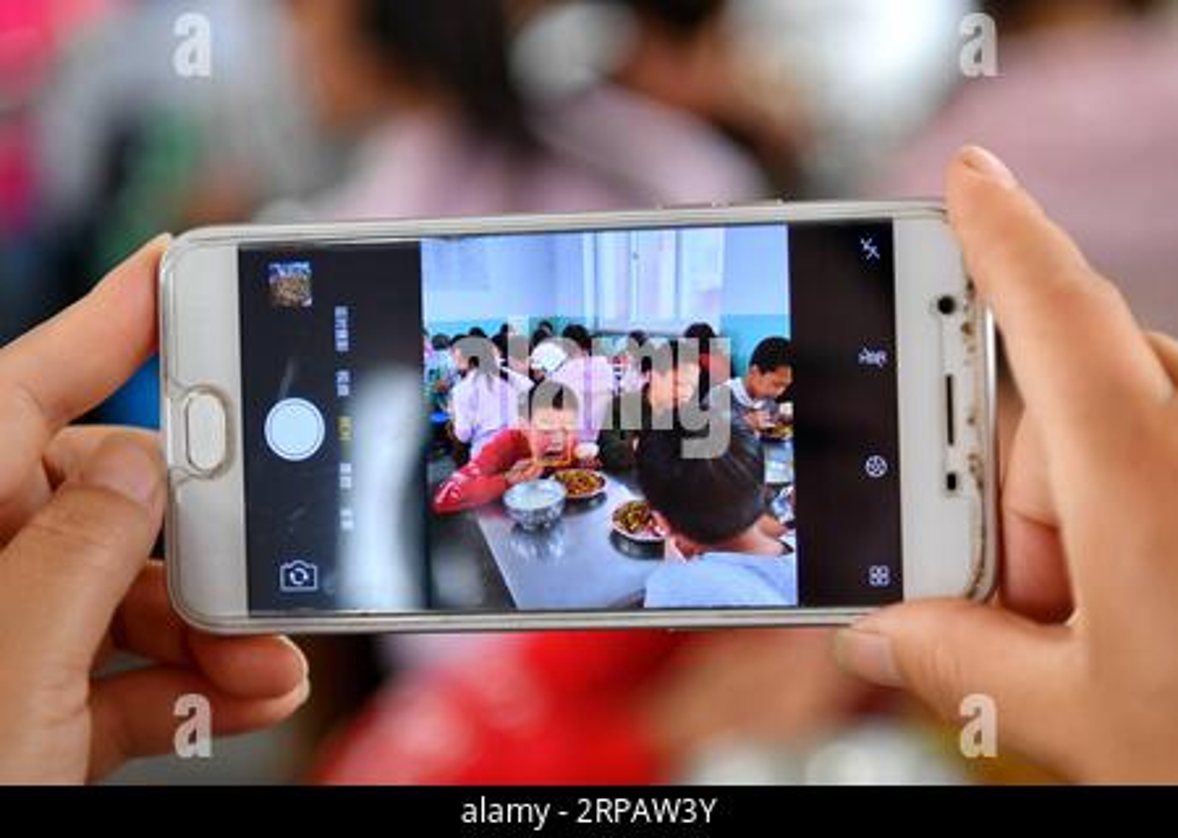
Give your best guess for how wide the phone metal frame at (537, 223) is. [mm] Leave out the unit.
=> 74
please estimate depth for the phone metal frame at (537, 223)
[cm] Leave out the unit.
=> 34.4
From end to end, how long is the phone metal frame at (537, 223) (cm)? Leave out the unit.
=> 15.0
